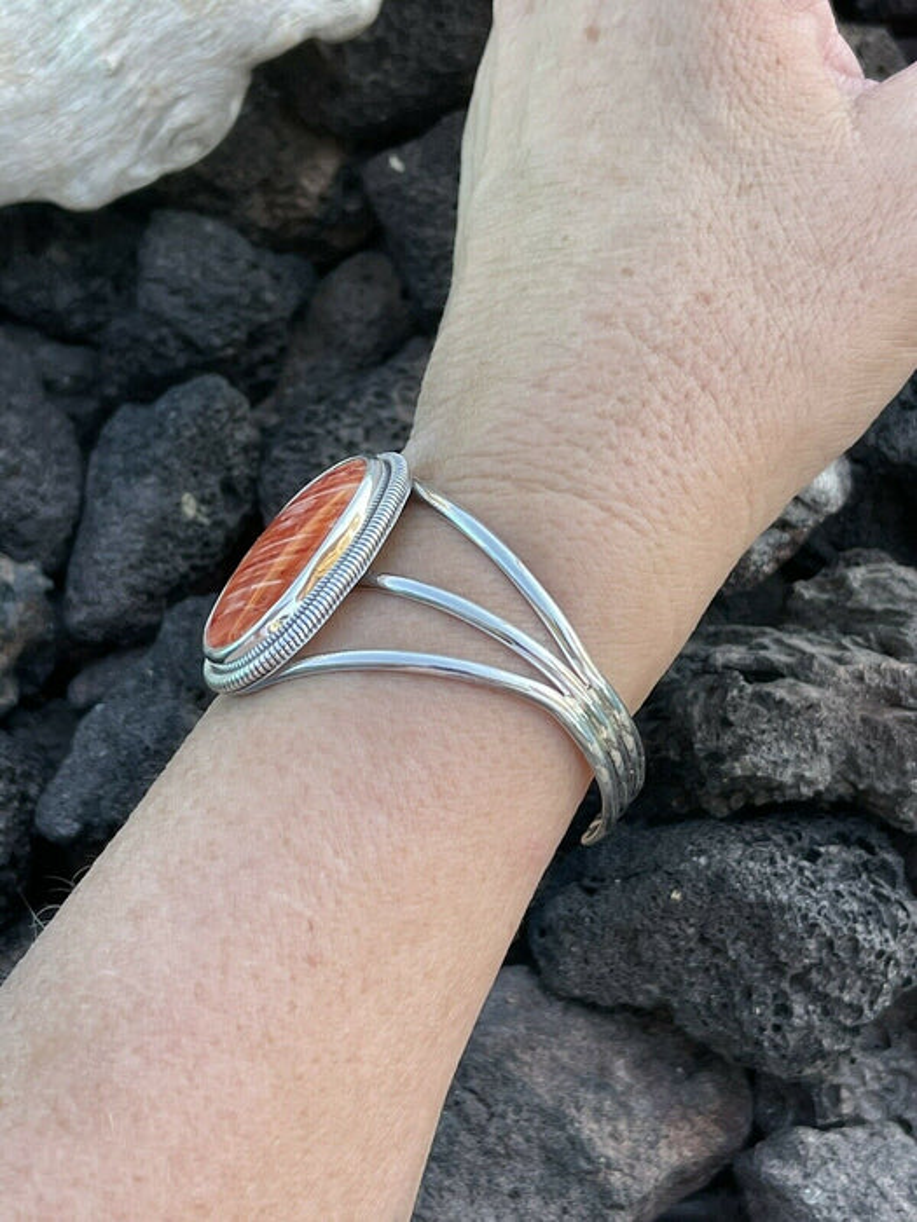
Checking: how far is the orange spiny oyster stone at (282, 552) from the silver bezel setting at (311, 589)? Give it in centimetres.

1.3 centimetres.

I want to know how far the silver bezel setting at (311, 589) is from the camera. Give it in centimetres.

29.5 centimetres.

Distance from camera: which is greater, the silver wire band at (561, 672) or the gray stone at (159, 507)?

The gray stone.

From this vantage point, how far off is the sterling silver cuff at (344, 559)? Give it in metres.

0.296 metres.

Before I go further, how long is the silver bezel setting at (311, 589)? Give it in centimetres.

4.6 centimetres.

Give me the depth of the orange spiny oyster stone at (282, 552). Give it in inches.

12.0 inches.

